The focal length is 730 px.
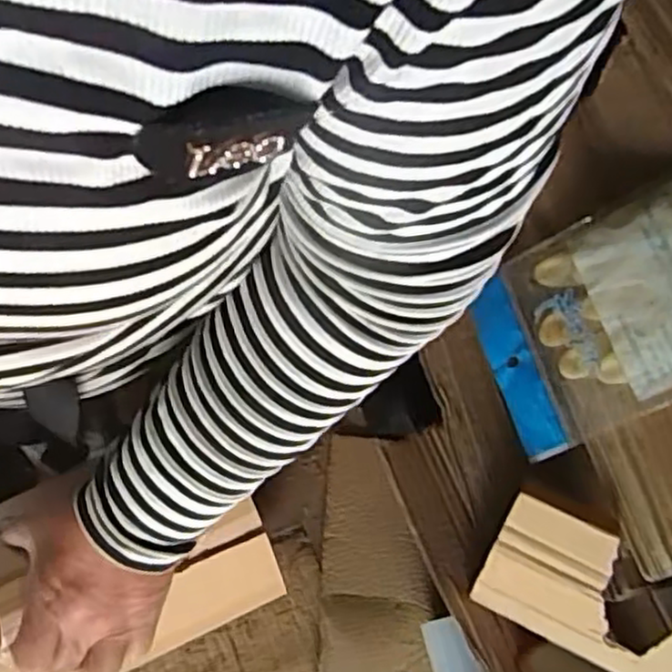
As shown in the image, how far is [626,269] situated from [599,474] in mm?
135

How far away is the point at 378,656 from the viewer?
552 millimetres

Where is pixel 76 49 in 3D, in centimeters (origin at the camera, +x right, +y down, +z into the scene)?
(-5.4, -5.8, 15.9)

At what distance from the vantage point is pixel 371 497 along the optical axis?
1.991 ft

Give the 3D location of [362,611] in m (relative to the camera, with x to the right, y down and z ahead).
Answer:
(0.021, 0.223, 0.563)

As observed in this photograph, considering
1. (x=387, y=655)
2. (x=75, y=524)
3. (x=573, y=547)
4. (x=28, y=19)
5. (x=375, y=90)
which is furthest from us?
(x=387, y=655)

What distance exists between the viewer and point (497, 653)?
51.6 centimetres

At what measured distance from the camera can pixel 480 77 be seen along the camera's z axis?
210 millimetres

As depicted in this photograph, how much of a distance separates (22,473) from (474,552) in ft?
2.77

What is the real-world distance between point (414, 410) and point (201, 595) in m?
0.34

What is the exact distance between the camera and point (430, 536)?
546mm

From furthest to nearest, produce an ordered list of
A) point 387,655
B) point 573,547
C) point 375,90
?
point 387,655 → point 573,547 → point 375,90

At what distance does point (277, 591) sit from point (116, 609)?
13.6cm

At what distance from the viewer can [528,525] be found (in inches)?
19.25

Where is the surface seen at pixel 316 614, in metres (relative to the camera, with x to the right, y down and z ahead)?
(-0.016, 0.224, 0.560)

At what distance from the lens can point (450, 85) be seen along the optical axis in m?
0.21

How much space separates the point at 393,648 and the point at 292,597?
9.0 cm

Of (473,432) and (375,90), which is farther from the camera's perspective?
(473,432)

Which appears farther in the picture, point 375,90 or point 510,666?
point 510,666

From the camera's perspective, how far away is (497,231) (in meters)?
0.30

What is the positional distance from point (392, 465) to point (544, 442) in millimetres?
122

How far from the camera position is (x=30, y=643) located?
0.40 metres

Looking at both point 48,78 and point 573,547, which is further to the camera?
point 573,547
